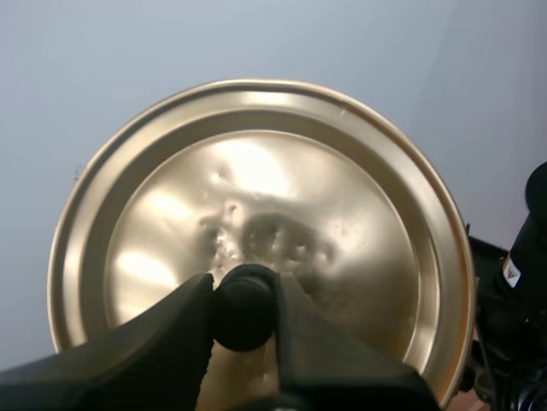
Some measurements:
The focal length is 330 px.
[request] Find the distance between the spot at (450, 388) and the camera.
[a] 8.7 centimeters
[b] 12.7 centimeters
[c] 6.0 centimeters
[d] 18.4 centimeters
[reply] b
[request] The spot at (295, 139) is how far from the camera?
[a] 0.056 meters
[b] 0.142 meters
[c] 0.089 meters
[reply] b
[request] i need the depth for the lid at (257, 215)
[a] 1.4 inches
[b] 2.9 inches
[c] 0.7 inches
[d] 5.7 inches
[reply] d
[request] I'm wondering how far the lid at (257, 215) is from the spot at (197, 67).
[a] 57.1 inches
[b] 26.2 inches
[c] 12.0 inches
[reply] c
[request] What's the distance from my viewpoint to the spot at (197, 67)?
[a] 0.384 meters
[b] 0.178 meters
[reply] a
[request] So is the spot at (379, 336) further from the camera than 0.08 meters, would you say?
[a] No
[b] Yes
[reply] b
